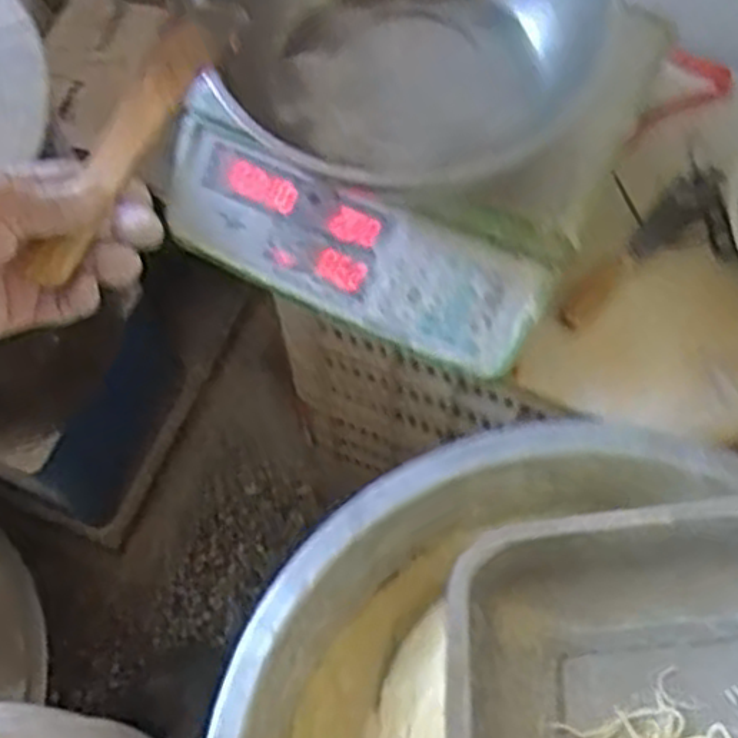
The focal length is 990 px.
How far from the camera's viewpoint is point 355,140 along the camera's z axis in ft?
2.519

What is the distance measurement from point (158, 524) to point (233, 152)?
68.9 cm

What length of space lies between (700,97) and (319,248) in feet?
1.177

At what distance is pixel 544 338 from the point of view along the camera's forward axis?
82.9 centimetres

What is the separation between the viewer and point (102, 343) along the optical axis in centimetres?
93.0

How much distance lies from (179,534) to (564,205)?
2.545 ft

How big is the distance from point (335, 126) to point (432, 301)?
15.4cm

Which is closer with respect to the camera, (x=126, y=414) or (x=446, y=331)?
(x=446, y=331)

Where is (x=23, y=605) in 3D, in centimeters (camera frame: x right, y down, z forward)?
(-43.3, 29.7, 125.6)

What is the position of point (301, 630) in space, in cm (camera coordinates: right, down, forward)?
(-4.9, 18.8, 71.4)

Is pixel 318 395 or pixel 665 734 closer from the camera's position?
pixel 665 734

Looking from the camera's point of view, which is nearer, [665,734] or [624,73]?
[665,734]

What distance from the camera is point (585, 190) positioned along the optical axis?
785 millimetres

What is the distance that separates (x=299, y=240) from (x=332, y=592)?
275mm

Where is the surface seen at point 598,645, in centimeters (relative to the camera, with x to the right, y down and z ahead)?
(13.3, 16.0, 56.9)

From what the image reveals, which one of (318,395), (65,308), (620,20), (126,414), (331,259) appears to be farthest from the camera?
(126,414)

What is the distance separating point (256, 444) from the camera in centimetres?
137.8

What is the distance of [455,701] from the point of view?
51.7 cm

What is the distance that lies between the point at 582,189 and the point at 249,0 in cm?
30.4

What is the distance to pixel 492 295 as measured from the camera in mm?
754

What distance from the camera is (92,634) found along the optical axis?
128.1 cm

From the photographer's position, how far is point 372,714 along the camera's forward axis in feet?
2.411

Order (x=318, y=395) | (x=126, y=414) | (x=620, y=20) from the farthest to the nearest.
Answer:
(x=126, y=414)
(x=318, y=395)
(x=620, y=20)
